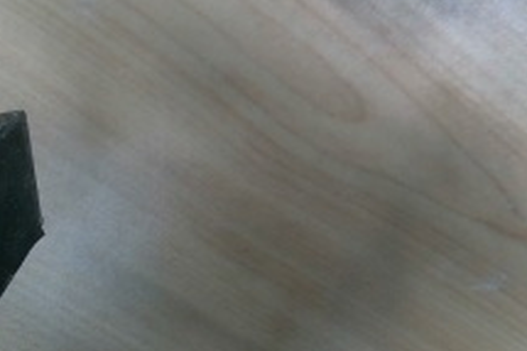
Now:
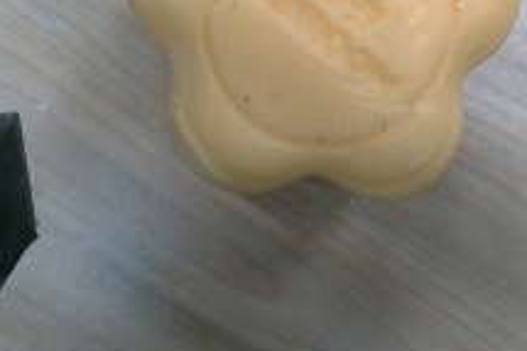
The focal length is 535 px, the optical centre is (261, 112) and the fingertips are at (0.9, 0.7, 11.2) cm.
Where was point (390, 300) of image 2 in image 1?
[486, 131]
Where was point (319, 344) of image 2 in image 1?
[406, 180]
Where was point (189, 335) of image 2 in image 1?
[263, 162]
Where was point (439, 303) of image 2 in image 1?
out of view
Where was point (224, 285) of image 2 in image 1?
[306, 105]
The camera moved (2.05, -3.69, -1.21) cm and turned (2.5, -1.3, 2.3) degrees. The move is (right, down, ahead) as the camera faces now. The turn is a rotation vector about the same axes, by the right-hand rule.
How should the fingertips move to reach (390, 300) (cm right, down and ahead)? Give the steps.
Same point in image 1: (486, 131)
Lens distortion: small
Without the rotation = (486, 131) rotated by (-2.5, 1.3, -2.3) degrees = (502, 145)
Disparity in y = 145 - 300 = -155 px
Pixels from centre = 145 - 112 = 33 px
Depth = (focal length * move down - pixels from centre * move ahead) / disparity = (535 * (-3.69) - 33 * (-1.21)) / (-155) = (-1974.15 - (-39.93)) / (-155) = -1934.22 / (-155) = 12.5 cm
Right of the camera = (x - centre x) * depth / focal length = (390 - 261) * 12.5 / 535 = 3.0 cm
Down from the camera = (y - centre y) * depth / focal length = (300 - 112) * 12.5 / 535 = 4.4 cm
Offset = (right, down, depth) - fingertips = (3.0, 4.4, 12.5) - (0.9, 0.7, 11.2) = (2.1, 3.7, 1.3) cm
Would closing now pinch that exact spot? no
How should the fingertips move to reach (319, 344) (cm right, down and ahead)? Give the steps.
Same point in image 1: (406, 180)
Lens distortion: small
Without the rotation = (406, 180) rotated by (-2.5, 1.3, -2.3) degrees = (423, 198)
Disparity in y = 198 - 344 = -146 px
Pixels from centre = 198 - 112 = 86 px
Depth = (focal length * move down - pixels from centre * move ahead) / disparity = (535 * (-3.69) - 86 * (-1.21)) / (-146) = (-1974.15 - (-104.06)) / (-146) = -1870.09 / (-146) = 12.8 cm
Right of the camera = (x - centre x) * depth / focal length = (319 - 261) * 12.8 / 535 = 1.4 cm
Down from the camera = (y - centre y) * depth / focal length = (344 - 112) * 12.8 / 535 = 5.6 cm
Offset = (right, down, depth) - fingertips = (1.4, 5.6, 12.8) - (0.9, 0.7, 11.2) = (0.5, 4.9, 1.6) cm
Would closing now pinch that exact spot? no
